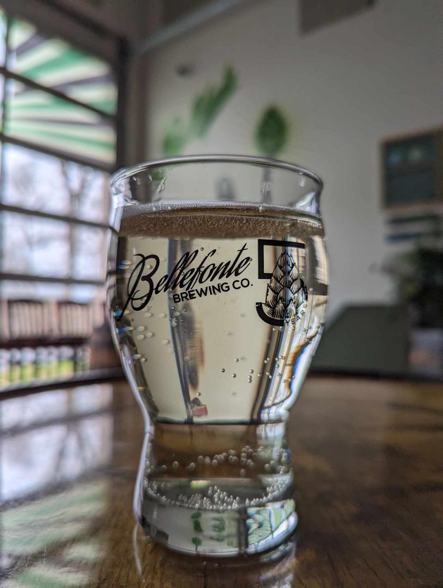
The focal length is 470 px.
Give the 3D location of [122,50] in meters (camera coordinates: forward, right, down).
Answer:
(4.47, -0.96, -2.35)

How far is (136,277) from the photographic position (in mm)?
250

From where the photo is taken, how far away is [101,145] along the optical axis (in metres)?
4.43

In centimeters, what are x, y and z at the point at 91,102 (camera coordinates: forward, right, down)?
(431, -120, -177)

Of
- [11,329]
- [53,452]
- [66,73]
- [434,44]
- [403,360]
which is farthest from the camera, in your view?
[66,73]

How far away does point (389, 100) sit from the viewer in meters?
3.05

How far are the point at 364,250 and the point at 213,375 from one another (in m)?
3.06

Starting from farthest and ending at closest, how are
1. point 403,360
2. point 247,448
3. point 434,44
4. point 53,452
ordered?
point 434,44 → point 403,360 → point 53,452 → point 247,448

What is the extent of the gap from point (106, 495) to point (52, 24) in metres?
4.58

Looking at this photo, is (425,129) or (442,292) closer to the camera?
(442,292)

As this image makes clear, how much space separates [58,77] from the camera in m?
3.99

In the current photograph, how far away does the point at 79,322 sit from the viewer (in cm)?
380

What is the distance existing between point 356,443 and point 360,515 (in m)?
0.17

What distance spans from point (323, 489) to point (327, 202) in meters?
3.15

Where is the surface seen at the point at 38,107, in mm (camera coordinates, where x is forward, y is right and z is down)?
(3834, -1512, -1537)

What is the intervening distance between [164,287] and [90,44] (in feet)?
15.6

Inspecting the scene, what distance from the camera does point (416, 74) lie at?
9.60 ft

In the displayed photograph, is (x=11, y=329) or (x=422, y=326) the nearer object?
(x=422, y=326)

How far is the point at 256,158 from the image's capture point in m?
0.25

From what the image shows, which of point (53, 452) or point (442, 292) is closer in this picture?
point (53, 452)

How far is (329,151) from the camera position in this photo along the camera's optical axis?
3.34m

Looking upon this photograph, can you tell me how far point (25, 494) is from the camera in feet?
0.90

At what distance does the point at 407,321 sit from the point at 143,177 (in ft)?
7.72
